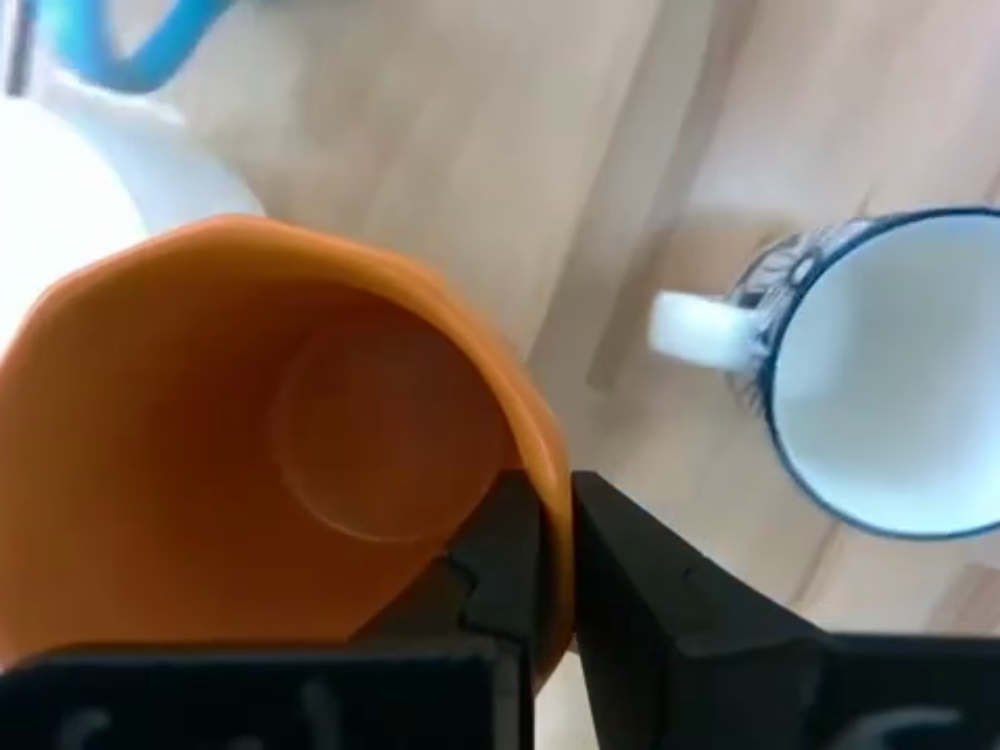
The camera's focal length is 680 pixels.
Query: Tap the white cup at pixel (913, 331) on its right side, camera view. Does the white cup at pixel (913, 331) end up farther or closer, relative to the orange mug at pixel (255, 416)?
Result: closer
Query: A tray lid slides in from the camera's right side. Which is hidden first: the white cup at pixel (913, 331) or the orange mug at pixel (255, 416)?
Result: the white cup
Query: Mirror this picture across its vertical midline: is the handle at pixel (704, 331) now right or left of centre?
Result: left
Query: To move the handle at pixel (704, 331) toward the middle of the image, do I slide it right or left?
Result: left
